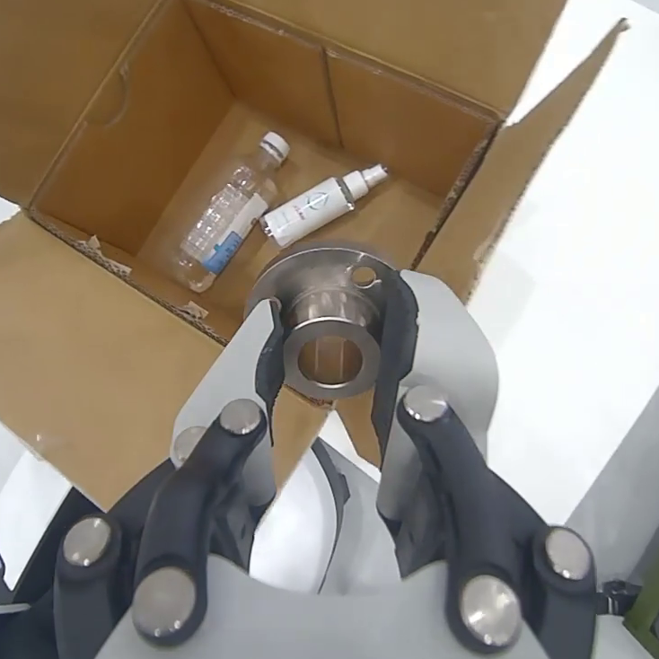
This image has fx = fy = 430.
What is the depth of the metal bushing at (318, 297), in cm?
13.3
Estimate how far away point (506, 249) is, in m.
0.44
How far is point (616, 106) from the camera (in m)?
0.44
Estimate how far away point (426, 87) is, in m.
0.30
